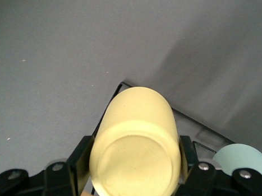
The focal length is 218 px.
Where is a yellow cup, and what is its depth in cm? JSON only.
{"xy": [135, 155], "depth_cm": 13.2}
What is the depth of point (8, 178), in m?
0.102
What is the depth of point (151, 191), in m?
0.133
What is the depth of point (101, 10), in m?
0.321
